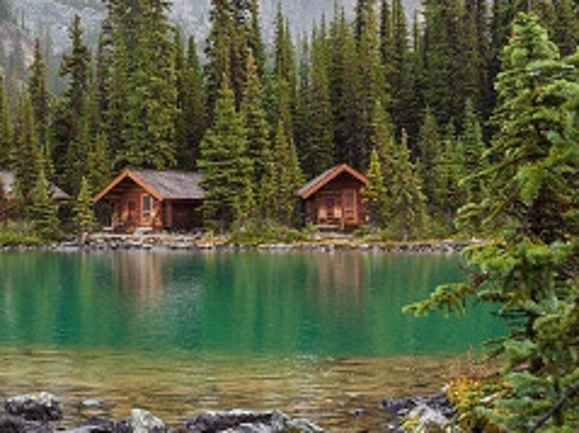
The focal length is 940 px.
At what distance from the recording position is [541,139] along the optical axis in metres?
10.3

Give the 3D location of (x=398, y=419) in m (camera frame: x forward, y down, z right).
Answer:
(20.41, 4.19, 2.21)

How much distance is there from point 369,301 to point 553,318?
33962 mm

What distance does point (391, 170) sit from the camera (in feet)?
251

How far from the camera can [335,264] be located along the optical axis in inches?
2344

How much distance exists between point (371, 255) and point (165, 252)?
1493 cm

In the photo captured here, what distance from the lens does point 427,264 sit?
2262 inches

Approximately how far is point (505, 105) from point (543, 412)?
5498 mm

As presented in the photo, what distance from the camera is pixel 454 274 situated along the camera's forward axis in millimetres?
50114

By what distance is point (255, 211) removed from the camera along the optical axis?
77.8m

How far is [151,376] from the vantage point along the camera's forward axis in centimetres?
2508

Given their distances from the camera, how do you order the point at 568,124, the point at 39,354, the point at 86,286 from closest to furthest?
the point at 568,124 → the point at 39,354 → the point at 86,286

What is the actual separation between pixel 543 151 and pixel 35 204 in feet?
226

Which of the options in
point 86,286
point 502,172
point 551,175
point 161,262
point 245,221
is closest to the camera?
point 551,175

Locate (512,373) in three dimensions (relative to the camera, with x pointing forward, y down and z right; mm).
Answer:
(7439, 1165, 1651)

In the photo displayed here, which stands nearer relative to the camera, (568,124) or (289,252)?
(568,124)

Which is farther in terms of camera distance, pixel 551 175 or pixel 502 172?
pixel 502 172

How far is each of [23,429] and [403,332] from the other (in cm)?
1701

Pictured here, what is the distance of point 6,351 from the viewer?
2840cm

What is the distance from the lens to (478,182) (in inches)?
475

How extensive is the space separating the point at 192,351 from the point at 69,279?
2334 cm

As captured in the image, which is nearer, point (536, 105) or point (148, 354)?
point (536, 105)

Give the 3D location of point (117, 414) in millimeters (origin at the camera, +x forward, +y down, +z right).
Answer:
(20533, 4270, -3745)
